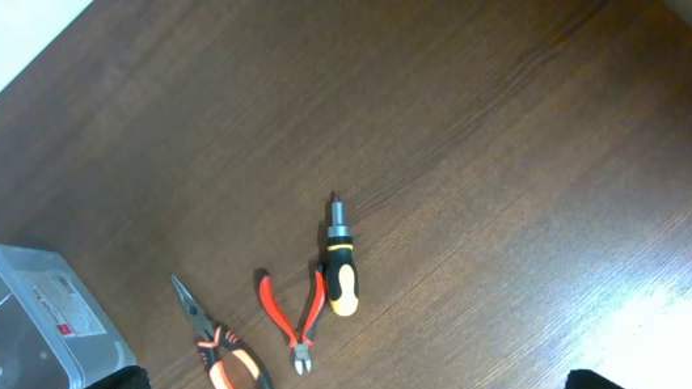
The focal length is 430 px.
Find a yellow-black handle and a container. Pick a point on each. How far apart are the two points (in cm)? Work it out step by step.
Yellow-black handle: pixel (341, 270), depth ≈ 40.3 cm
Container: pixel (62, 354), depth ≈ 36.4 cm
Difference in the image plane ≈ 25.0 cm
Depth difference = 40.3 - 36.4 = 3.9 cm
Straight-line distance = √(difference in the image plane² + depth difference²) = √(25.0² + 3.9²) = 25.3 cm
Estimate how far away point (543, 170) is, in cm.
41.4
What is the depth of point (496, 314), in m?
0.408
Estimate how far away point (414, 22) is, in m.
0.445
